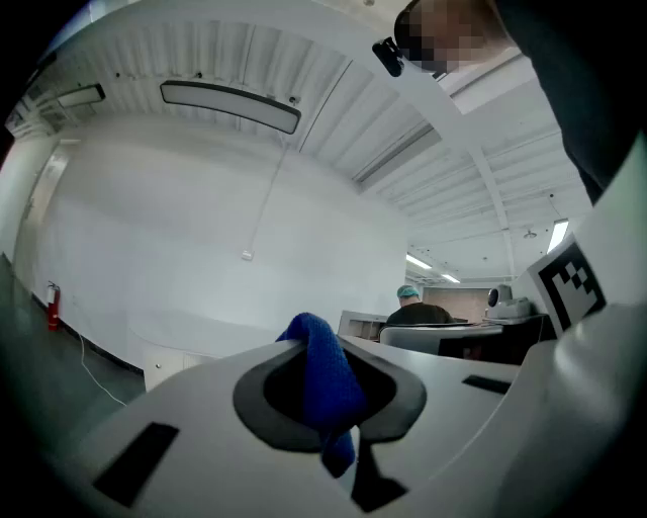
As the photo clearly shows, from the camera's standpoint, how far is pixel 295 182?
1.428m

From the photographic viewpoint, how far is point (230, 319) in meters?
1.073

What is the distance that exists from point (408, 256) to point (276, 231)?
261.4 centimetres

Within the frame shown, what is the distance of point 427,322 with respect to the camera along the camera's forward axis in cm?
95.9

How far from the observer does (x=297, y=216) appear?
1.405 m

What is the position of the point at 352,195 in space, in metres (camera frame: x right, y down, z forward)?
(0.356, -0.776, 1.712)

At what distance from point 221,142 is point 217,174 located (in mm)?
408

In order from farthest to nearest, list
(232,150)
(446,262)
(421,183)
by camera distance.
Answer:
(446,262), (421,183), (232,150)

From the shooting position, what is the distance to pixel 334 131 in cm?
118.1

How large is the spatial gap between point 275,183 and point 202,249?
0.874 meters

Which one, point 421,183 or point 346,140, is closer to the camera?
point 346,140

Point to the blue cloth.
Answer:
(327, 390)

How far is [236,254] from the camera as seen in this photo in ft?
3.755

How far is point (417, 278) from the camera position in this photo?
456.6cm

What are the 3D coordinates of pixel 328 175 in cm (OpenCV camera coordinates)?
(6.5, -97.1, 159.9)

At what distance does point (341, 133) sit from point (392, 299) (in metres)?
1.975

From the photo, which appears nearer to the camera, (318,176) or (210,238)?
(210,238)

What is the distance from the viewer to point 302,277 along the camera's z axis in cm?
136.8
